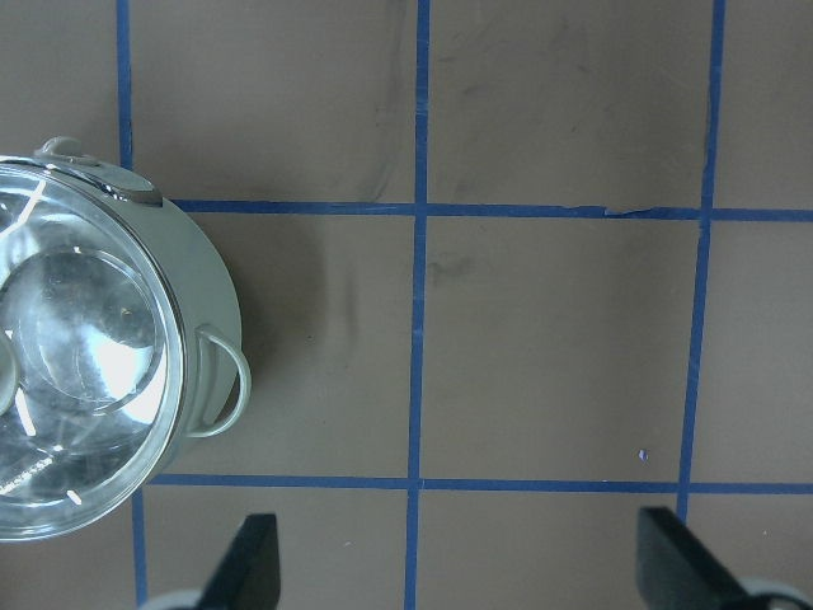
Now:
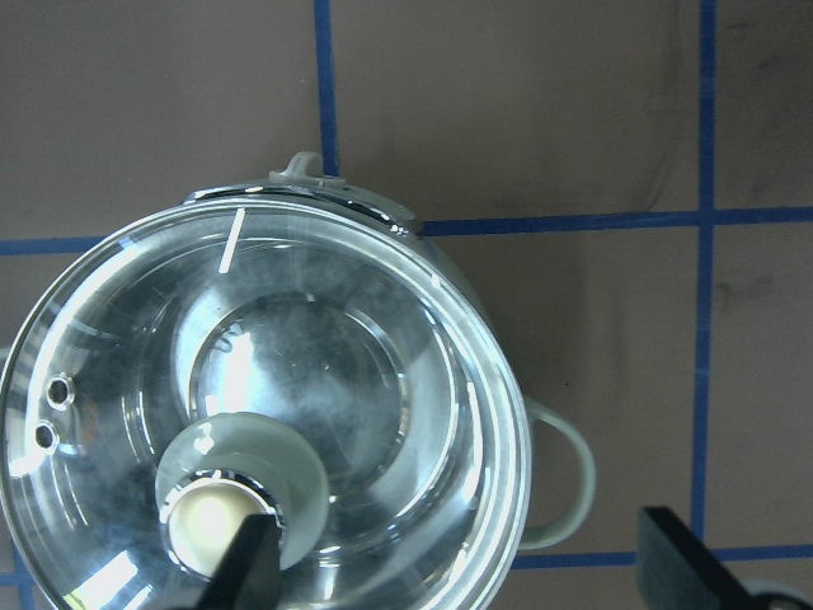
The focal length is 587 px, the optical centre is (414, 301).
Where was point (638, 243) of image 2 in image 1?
[367, 227]
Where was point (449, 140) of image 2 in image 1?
[218, 137]
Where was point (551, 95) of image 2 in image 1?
[299, 107]
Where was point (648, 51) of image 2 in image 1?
[375, 76]
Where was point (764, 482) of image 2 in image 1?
[469, 427]
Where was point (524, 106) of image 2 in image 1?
[277, 113]
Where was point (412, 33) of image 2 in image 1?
[191, 52]
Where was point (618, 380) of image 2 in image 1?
[351, 336]
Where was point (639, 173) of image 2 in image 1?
[367, 171]
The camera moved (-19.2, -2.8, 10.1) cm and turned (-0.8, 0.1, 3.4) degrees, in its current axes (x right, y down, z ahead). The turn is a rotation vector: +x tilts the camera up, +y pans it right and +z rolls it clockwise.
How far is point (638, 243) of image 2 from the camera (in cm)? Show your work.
Same point in image 1: (367, 227)
Lens distortion: small
Corrected for the turn = (367, 227) rotated by (0.8, -0.1, -3.4) degrees = (361, 222)
Parallax in x = 361 - 638 = -277 px
Pixels from centre = 361 - 414 = -53 px
Depth = (focal length * move right - pixels from centre * move ahead) / parallax = (587 * (-19.2) - (-53) * 10.1) / (-277) = (-11270.4 - (-535.3)) / (-277) = -10735.1 / (-277) = 38.8 cm
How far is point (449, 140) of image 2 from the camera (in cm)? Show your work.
Same point in image 1: (218, 137)
Lens distortion: small
Corrected for the turn = (218, 137) rotated by (0.8, -0.1, -3.4) degrees = (206, 140)
Parallax in x = 206 - 449 = -243 px
Pixels from centre = 206 - 414 = -208 px
Depth = (focal length * move right - pixels from centre * move ahead) / parallax = (587 * (-19.2) - (-208) * 10.1) / (-243) = (-11270.4 - (-2100.8)) / (-243) = -9169.6 / (-243) = 37.7 cm
